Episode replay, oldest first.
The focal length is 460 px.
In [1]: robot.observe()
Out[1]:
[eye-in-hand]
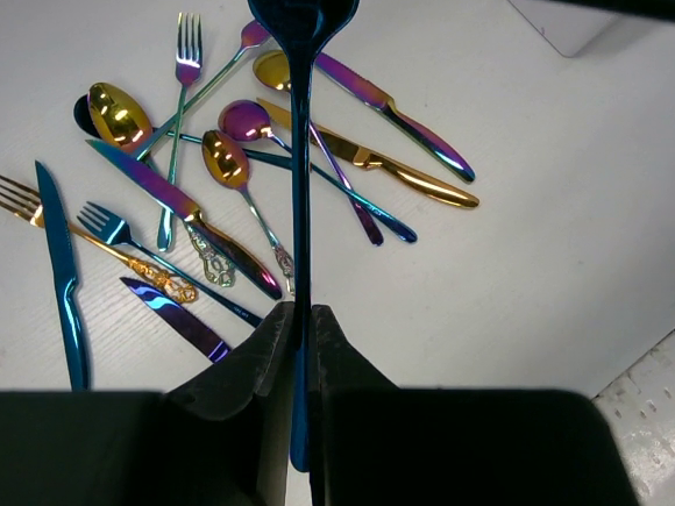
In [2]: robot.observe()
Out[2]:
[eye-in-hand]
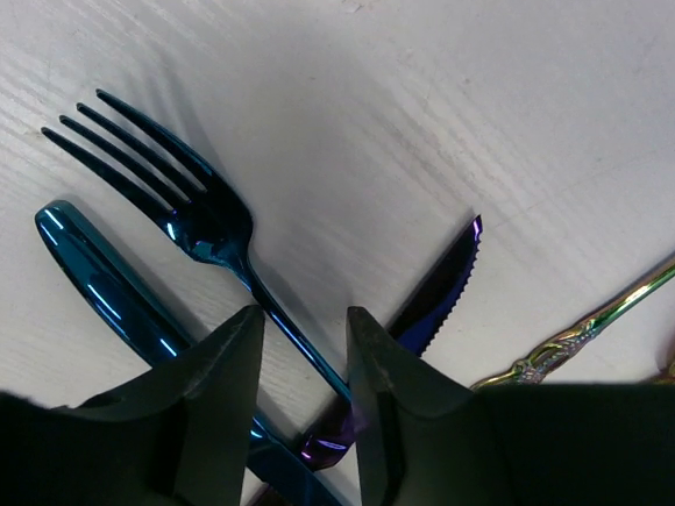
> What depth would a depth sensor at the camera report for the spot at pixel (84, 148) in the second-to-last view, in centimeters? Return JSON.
{"value_cm": 39.7}
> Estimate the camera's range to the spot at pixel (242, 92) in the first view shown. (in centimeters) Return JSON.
{"value_cm": 41.2}
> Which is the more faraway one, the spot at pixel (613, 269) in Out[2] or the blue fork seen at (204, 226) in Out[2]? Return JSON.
{"value": "spot at pixel (613, 269) in Out[2]"}
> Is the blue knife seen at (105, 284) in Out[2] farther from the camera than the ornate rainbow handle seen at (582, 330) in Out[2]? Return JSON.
{"value": false}
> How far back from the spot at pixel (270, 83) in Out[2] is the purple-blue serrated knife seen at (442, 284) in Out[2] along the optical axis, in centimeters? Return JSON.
{"value_cm": 3.6}
